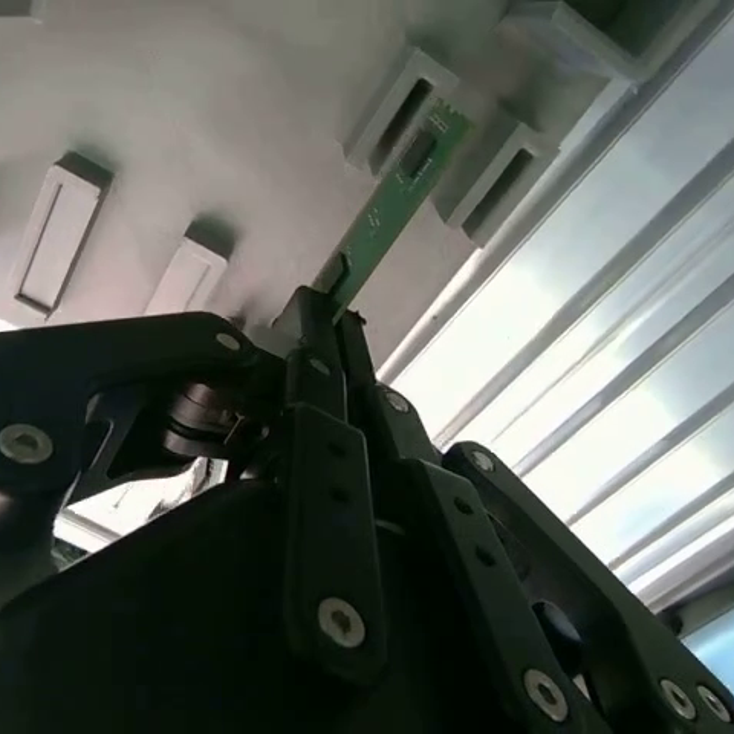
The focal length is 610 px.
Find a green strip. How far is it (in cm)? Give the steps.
Pixel: (402, 190)
Edges: (330, 295), (457, 112)
Apparent size = √((457 - 330)² + (295 - 112)²) = 223 px
Real size ≈ 5.5 cm
Depth = focal length × real size / apparent size = 610 × 5.5 / 223 = 15.0 cm
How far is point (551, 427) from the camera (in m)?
0.258
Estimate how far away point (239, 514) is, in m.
0.084
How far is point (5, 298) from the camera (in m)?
0.230
